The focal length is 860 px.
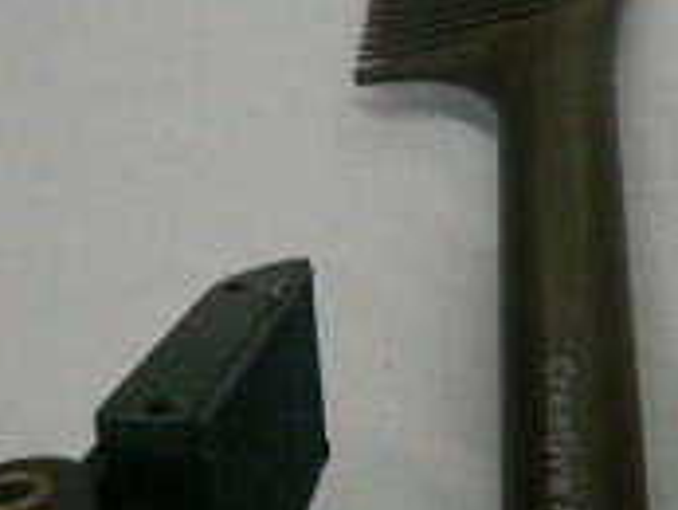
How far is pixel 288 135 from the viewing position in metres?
0.161

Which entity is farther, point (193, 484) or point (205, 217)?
point (205, 217)

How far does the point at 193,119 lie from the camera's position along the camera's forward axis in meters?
0.171

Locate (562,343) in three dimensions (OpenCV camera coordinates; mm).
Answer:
(28, 11, 105)

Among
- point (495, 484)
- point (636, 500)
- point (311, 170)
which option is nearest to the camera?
point (636, 500)

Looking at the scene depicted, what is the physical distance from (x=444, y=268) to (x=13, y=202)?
89 millimetres

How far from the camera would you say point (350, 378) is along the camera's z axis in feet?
0.439

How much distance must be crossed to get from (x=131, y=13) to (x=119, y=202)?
46 mm

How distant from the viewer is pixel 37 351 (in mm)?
160

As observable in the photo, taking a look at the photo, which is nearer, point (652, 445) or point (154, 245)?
point (652, 445)

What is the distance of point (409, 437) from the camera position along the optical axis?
126 millimetres

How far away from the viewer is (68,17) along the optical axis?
0.649ft

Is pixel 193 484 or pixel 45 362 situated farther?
pixel 45 362

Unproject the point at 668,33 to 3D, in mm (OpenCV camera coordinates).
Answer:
(56, -38, 141)

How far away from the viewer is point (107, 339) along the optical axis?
0.155 metres

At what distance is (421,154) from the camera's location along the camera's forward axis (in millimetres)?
148

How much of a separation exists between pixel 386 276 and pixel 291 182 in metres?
0.027

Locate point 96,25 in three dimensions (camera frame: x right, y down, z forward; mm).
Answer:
(-48, -47, 194)

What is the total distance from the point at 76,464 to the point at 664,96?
106mm

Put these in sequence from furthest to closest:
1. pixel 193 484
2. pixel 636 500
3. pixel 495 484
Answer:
pixel 495 484 → pixel 636 500 → pixel 193 484

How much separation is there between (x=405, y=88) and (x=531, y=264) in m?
0.055

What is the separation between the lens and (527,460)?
3.90 inches

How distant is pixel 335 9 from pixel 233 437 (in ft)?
0.377
